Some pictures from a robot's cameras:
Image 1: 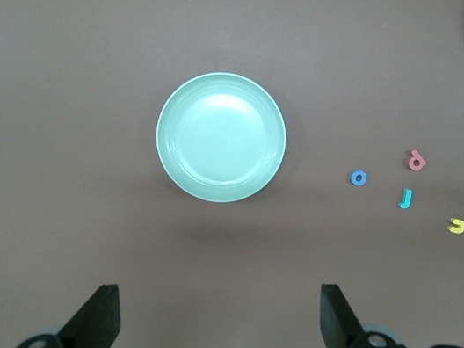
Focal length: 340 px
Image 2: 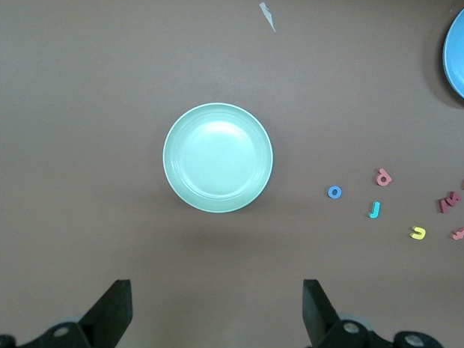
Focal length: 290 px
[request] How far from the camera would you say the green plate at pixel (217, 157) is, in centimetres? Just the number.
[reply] 54.1
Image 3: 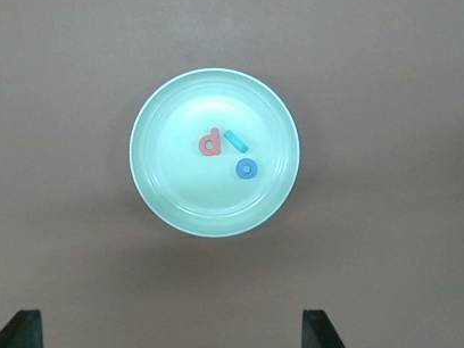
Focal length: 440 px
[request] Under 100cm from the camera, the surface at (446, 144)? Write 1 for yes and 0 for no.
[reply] 1
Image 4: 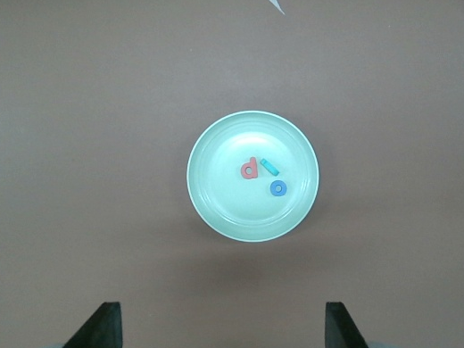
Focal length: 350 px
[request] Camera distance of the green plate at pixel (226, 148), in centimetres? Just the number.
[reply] 53.4
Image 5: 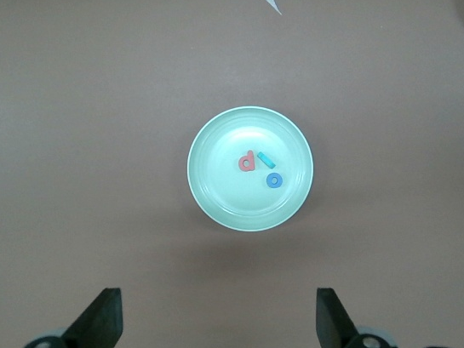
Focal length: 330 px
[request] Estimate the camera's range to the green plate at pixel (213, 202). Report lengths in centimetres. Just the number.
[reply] 53.4
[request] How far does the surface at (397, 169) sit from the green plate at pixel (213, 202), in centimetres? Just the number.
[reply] 30.6
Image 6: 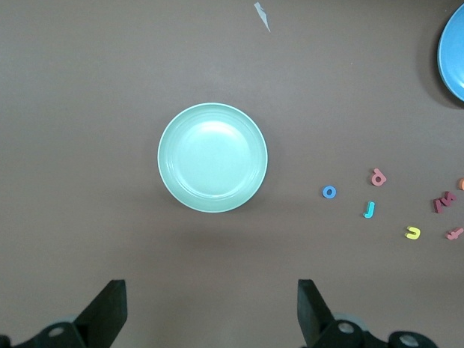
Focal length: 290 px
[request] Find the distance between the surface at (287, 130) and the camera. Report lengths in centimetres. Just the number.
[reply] 54.2
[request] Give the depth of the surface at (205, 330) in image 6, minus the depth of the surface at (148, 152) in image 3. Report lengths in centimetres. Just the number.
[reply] 7.8
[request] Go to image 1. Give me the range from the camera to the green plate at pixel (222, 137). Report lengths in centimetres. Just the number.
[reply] 53.8
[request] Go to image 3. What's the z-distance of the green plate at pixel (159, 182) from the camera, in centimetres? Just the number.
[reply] 52.4
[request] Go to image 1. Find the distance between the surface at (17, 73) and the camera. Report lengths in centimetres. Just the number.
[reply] 53.1
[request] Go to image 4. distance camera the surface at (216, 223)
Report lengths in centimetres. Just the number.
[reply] 52.9
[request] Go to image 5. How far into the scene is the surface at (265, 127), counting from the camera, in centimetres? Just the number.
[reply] 52.5
